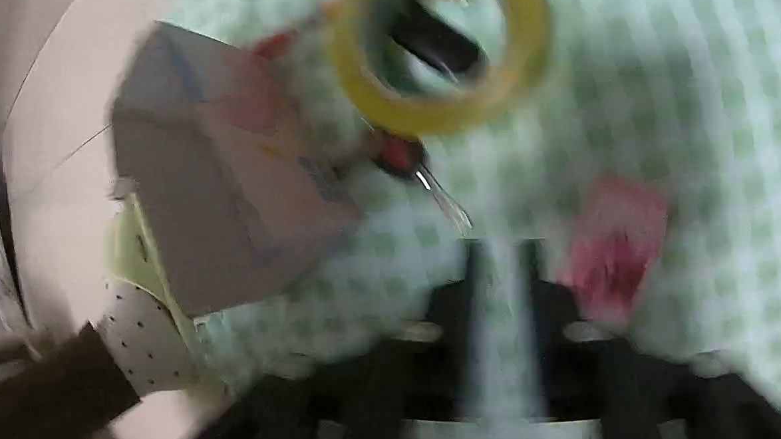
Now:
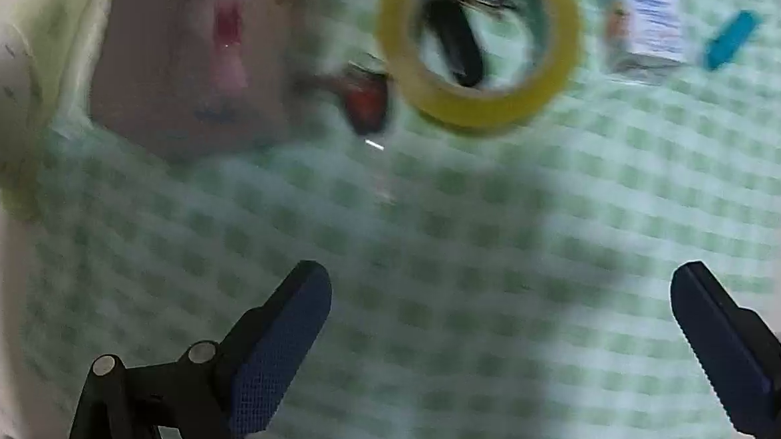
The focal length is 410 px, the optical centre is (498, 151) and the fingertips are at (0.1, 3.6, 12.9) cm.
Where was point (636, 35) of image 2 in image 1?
out of view
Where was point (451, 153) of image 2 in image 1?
[495, 145]
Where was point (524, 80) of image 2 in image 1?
[512, 37]
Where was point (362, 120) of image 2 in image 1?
[403, 166]
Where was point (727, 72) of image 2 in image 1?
out of view
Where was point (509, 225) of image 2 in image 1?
[584, 179]
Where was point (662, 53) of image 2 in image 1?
out of view
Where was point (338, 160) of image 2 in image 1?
[405, 212]
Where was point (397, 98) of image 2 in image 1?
[418, 130]
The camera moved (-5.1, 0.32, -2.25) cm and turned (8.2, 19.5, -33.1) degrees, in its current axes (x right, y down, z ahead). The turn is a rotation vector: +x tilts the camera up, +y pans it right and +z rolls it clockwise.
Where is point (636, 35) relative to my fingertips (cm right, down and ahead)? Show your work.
Match in image 1: out of view, so can't triangulate
Estimated depth ≈ 22.8 cm
Right of the camera ≈ 8.3 cm
Down from the camera ≈ -6.9 cm
Offset = (right, down, depth) - fingertips = (8.3, -6.9, 22.8) - (0.1, 3.6, 12.9) = (8.2, -10.5, 9.9) cm
Would the fingertips close on that exact spot? no
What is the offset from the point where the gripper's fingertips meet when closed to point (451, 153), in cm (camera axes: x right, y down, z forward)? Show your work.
Match in image 1: (495, 145)
Lens distortion: small
Without the rotation = (495, 145) rotated by (-8.2, -19.5, 33.1) degrees = (344, 160)
Parallax in x = 344 - 451 = -107 px
Pixels from centre = 344 - 498 = -154 px
Depth = (focal length * move right - pixels from centre * move ahead) / parallax = (410 * (-5.1) - (-154) * (-2.25)) / (-107) = (-2091 - 346.5) / (-107) = -2437.5 / (-107) = 22.8 cm
Right of the camera = (x - centre x) * depth / focal length = (451 - 498) * 22.8 / 410 = -2.6 cm
Down from the camera = (y - centre y) * depth / focal length = (153 - 151) * 22.8 / 410 = 0.1 cm
Offset = (right, down, depth) - fingertips = (-2.6, 0.1, 22.8) - (0.1, 3.6, 12.9) = (-2.7, -3.5, 9.9) cm
Would the fingertips close on that exact spot? no
